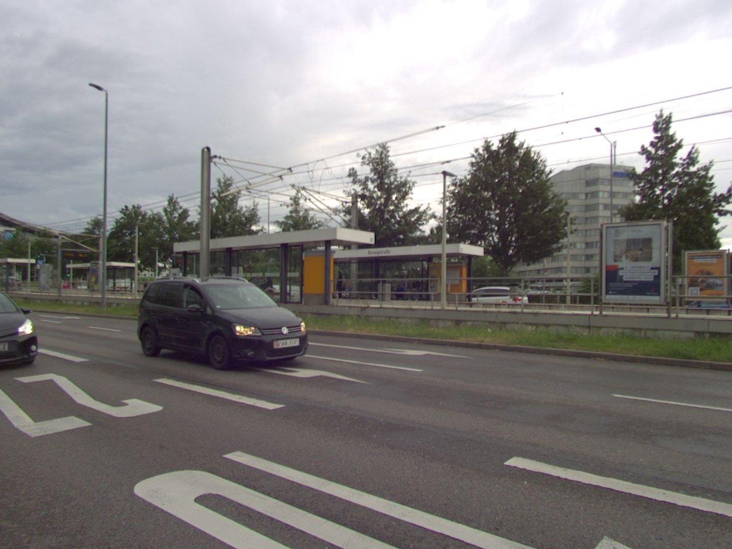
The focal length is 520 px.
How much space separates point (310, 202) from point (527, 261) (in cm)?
1938

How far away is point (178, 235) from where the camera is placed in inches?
2574

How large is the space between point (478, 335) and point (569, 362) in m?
3.13

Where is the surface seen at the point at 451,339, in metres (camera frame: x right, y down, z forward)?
(2.06, 1.53, 12.70)

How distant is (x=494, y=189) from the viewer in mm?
37318

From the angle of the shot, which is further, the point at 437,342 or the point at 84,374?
the point at 437,342

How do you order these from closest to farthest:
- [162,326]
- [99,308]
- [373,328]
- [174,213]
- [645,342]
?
[162,326] → [645,342] → [373,328] → [99,308] → [174,213]

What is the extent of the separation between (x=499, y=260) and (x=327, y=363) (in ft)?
106

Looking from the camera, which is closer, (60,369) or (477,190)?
(60,369)

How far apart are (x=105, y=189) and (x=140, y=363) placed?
19.8 meters

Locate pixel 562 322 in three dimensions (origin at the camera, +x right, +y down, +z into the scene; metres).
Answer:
(4.90, 1.16, 13.22)

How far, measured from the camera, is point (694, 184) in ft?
105

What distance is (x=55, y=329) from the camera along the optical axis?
18875 mm

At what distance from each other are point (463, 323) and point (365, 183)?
33757 mm

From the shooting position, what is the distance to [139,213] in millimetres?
75548

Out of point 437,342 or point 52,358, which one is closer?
point 52,358

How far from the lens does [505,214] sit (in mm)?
38253

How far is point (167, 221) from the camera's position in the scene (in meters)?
65.6

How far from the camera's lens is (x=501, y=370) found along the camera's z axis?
348 inches

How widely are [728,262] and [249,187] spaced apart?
19.3 meters

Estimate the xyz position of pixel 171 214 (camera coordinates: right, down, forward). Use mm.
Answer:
(-25805, -7710, 68246)

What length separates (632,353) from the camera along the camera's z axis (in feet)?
33.1

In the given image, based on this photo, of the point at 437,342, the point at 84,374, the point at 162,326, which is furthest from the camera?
the point at 437,342
